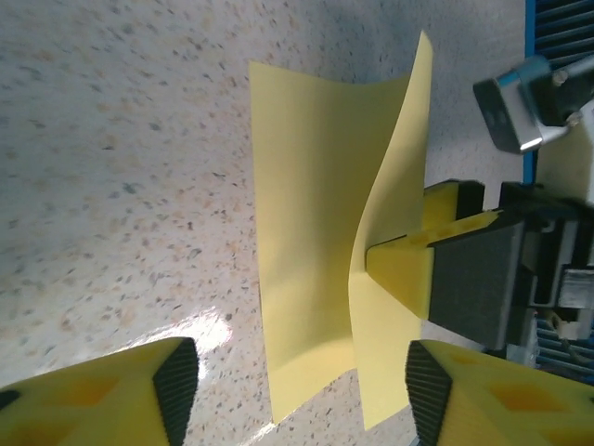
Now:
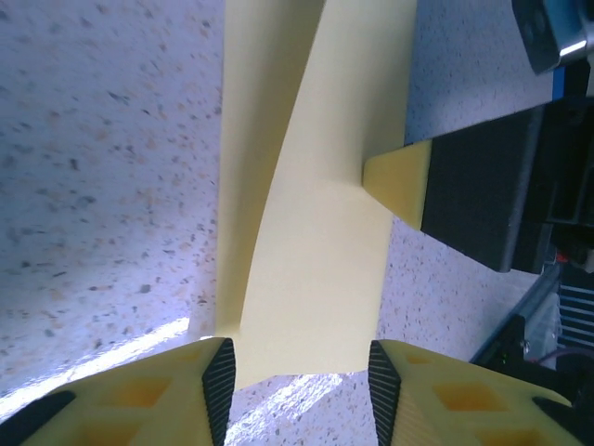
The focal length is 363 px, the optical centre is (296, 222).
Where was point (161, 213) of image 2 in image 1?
[240, 259]
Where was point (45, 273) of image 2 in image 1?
[168, 306]
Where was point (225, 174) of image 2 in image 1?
[282, 227]
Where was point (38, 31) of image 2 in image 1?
[175, 135]
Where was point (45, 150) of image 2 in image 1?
[174, 217]
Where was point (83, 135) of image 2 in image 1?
[197, 204]
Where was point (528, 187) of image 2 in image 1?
moved
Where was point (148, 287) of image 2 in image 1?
[230, 316]
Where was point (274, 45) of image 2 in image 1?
[317, 126]
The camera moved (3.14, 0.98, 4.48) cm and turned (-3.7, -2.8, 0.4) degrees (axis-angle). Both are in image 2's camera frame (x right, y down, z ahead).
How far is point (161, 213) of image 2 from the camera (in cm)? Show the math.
Same point in image 1: (240, 259)
Lens distortion: small
Without the rotation = (240, 259) rotated by (3.7, 2.8, -0.4) degrees = (258, 236)
Parallax in x = 258 - 161 = 97 px
Pixels from centre = 258 - 296 = -38 px
Depth = (focal length * move right - pixels from centre * move ahead) / parallax = (363 * 3.14 - (-38) * 4.48) / 97 = (1139.82 - (-170.24)) / 97 = 1310.06 / 97 = 13.5 cm
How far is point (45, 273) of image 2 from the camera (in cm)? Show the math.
Same point in image 1: (168, 306)
Lens distortion: small
Without the rotation = (168, 306) rotated by (3.7, 2.8, -0.4) degrees = (190, 281)
Parallax in x = 190 - 45 = 145 px
Pixels from centre = 190 - 296 = -106 px
Depth = (focal length * move right - pixels from centre * move ahead) / parallax = (363 * 3.14 - (-106) * 4.48) / 145 = (1139.82 - (-474.88)) / 145 = 1614.7 / 145 = 11.1 cm
